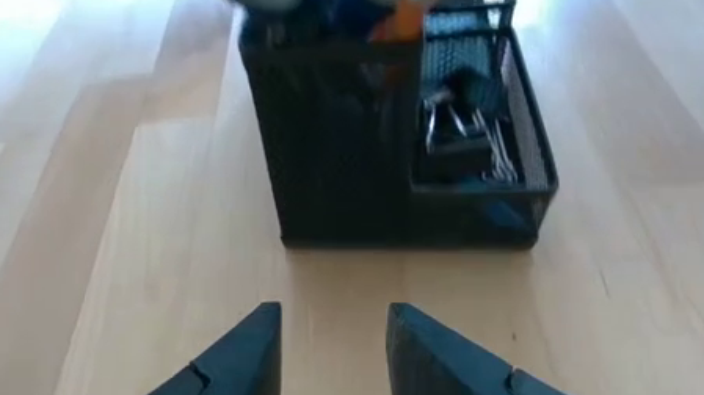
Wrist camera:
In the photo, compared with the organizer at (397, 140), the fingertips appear lower.
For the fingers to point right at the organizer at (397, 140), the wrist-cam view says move up.
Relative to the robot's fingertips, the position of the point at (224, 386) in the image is lower.
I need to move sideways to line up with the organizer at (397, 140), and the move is 2.7 centimetres to the right.
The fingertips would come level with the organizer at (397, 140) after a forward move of 7.9 centimetres.
